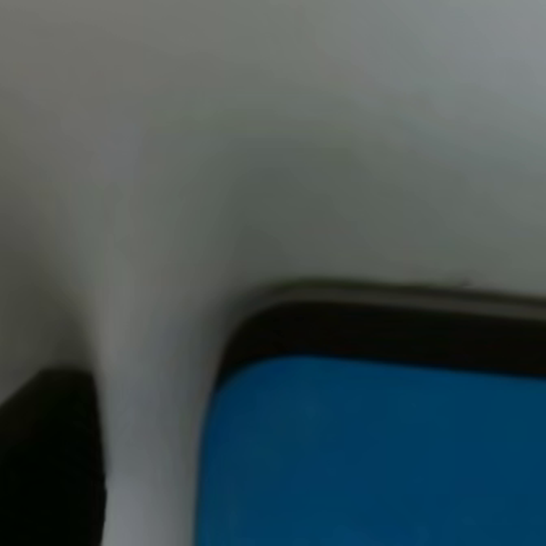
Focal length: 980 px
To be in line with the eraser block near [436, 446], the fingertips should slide 0.4 centimeters right.
